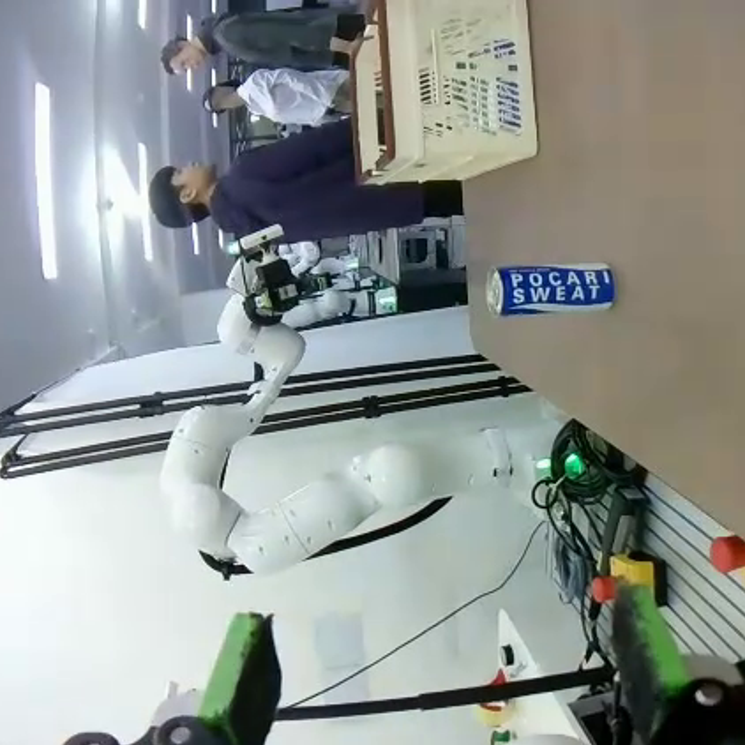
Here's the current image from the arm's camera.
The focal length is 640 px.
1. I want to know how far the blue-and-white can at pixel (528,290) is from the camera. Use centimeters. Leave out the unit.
64.9
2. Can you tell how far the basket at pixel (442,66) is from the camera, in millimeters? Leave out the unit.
727
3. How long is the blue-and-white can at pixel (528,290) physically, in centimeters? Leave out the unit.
13.8
